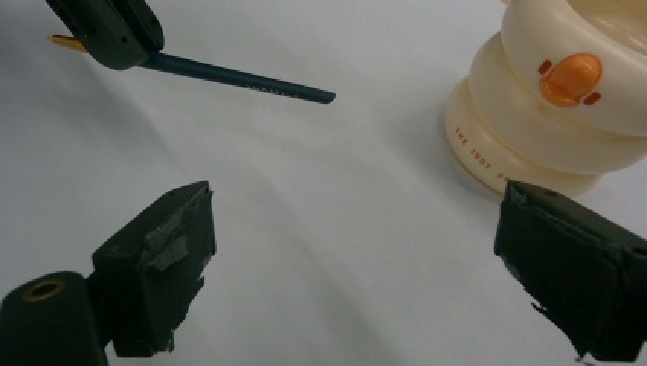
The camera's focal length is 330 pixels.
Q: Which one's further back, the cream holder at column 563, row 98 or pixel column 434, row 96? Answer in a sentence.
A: Of the pair the cream holder at column 563, row 98 and pixel column 434, row 96, the one farther out is pixel column 434, row 96.
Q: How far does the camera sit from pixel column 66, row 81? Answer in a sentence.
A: The depth of pixel column 66, row 81 is 20 cm.
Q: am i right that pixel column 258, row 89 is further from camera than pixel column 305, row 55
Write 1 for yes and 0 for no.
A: 0
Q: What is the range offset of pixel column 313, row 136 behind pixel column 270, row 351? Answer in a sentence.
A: From the viewpoint, pixel column 313, row 136 is farther than pixel column 270, row 351 by approximately 6 cm.
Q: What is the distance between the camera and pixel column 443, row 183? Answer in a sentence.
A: From the viewpoint of this photo, pixel column 443, row 183 is 21 cm away.
